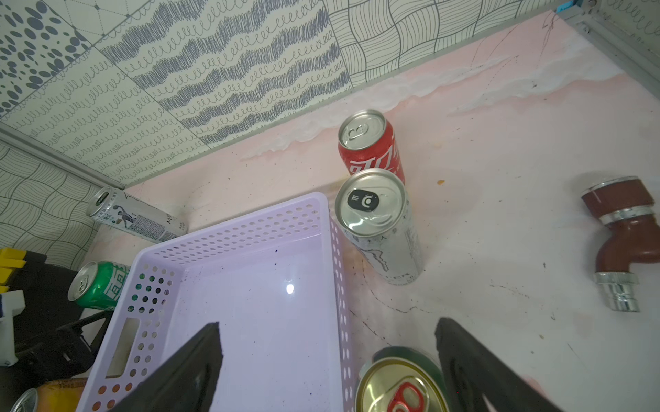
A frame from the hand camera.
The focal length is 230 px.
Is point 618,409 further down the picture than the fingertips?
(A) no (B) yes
B
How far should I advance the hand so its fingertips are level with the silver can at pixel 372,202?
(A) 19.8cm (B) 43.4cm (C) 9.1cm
C
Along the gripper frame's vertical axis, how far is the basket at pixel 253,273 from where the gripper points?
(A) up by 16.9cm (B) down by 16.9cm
B
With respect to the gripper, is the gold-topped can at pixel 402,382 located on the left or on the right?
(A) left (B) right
B
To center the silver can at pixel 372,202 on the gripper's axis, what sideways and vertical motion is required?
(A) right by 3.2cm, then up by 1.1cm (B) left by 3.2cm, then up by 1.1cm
A
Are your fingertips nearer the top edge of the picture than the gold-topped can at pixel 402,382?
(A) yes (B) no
A
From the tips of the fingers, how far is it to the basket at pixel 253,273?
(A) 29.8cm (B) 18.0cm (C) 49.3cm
A
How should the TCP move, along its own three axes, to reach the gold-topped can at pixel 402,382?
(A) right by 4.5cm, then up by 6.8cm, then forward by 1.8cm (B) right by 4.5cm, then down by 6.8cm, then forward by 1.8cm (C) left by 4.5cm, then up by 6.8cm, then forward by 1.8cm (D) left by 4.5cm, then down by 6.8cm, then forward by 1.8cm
B
